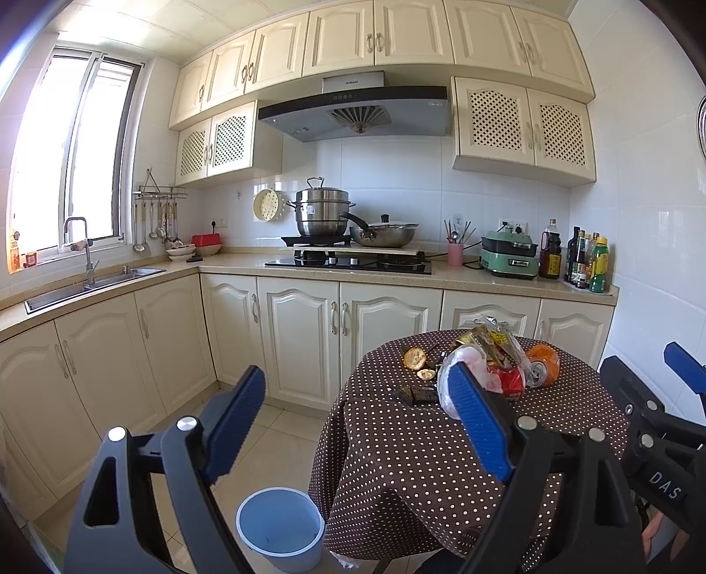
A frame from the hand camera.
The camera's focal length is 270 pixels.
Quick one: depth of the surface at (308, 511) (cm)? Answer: 62.9
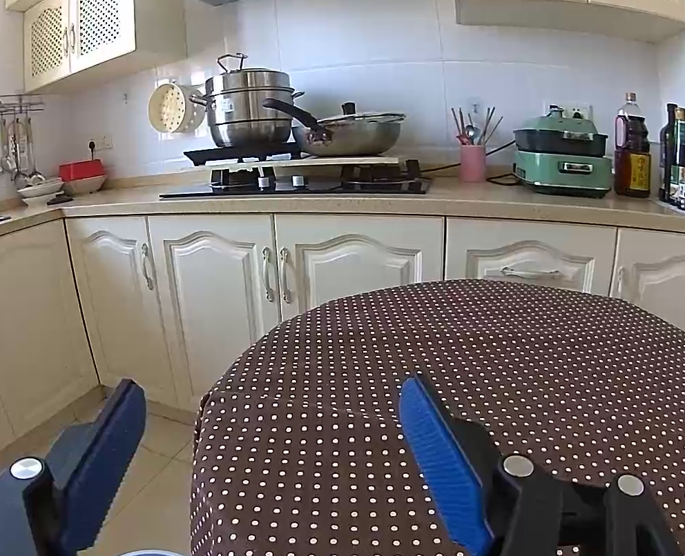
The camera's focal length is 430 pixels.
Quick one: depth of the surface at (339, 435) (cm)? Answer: 30.5
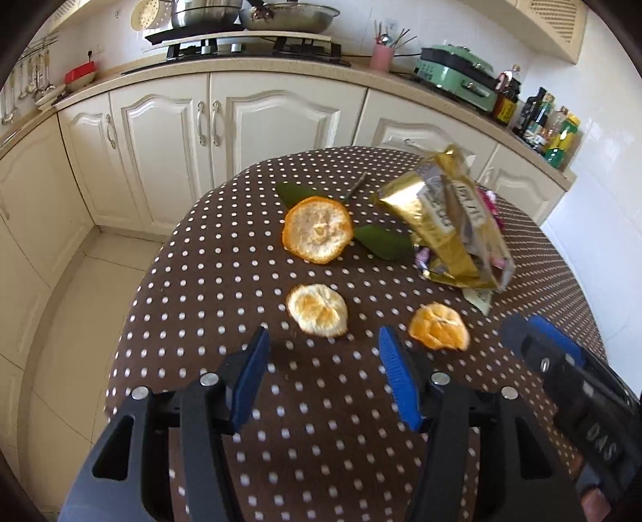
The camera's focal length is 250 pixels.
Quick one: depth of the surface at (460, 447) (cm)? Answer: 4.4
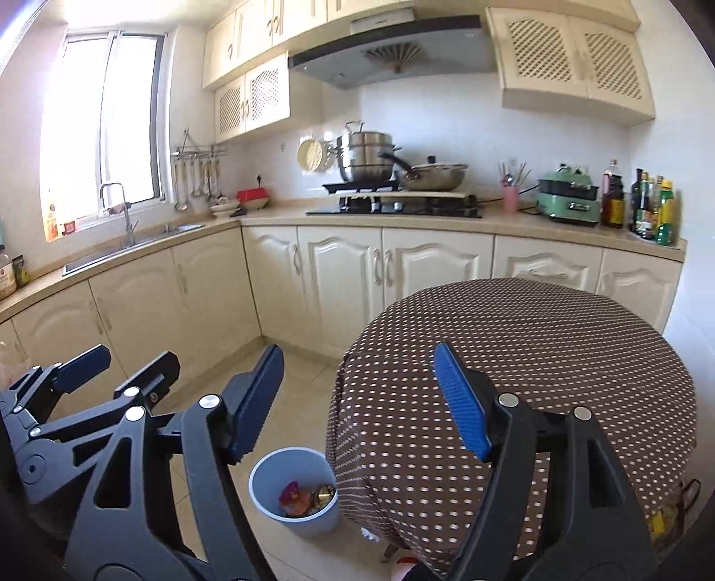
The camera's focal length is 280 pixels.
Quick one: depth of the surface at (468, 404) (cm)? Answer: 8.0
